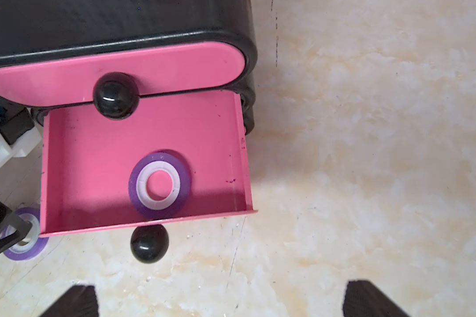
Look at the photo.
Input: Toward which side of the frame must the bottom drawer seen at (188,126) be moved to get to the smaller knob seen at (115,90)? Say left or right.
Output: left
Input: Is the gripper opening of 1.4 cm too narrow to fit around the smaller knob? Write 1 for yes and 0 for no.
Output: 1
